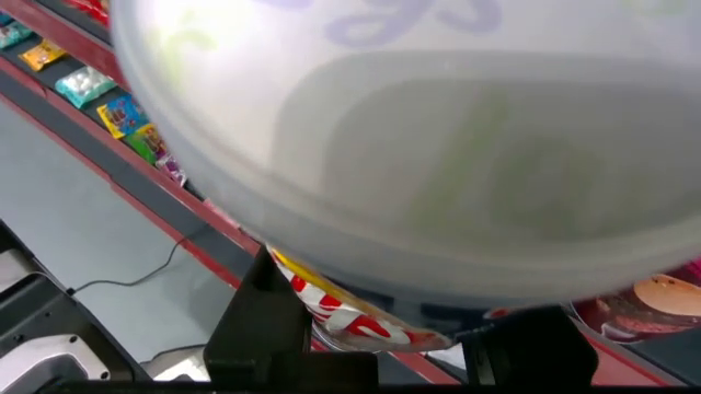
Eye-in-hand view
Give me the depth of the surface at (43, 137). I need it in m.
1.48
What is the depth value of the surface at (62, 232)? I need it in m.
1.31
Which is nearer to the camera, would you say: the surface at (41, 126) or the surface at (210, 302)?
surface at (210, 302)
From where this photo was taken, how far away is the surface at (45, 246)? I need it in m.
1.29
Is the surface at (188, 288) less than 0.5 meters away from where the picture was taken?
No.
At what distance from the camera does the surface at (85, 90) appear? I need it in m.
0.98
